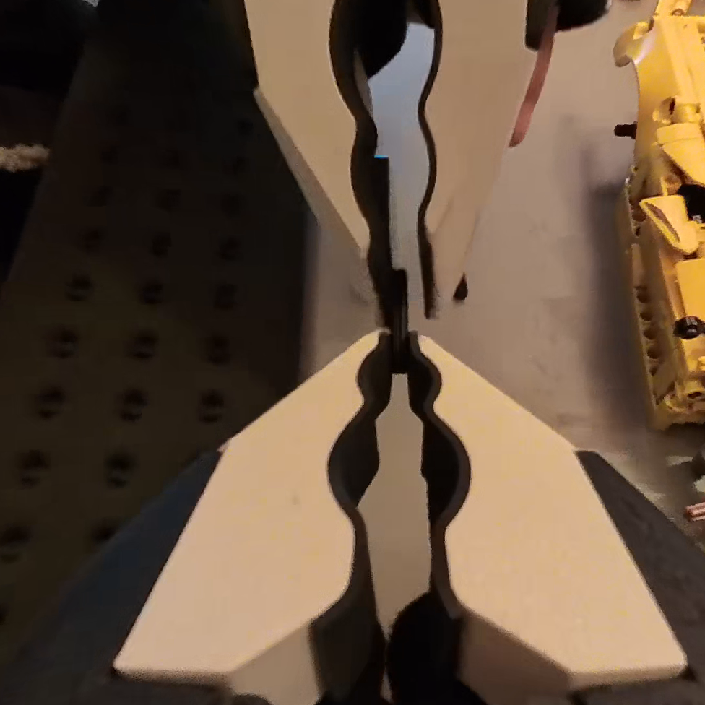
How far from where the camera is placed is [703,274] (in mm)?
174

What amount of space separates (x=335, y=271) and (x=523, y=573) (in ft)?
0.590

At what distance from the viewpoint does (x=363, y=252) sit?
148 mm

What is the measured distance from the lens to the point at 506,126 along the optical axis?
5.26 inches

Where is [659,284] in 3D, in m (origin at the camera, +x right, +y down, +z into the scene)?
(0.104, -0.022, 0.187)

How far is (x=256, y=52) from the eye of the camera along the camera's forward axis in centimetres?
14.3

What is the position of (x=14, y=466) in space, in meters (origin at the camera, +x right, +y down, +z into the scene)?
(-0.095, 0.035, 0.175)

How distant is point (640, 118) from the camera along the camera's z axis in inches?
8.61

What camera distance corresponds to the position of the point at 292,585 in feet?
0.236

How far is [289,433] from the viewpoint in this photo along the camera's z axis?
3.97 inches

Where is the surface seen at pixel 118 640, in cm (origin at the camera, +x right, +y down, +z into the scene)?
(-2.6, 3.4, 6.7)

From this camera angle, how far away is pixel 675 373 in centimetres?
17.3

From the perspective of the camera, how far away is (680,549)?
72mm
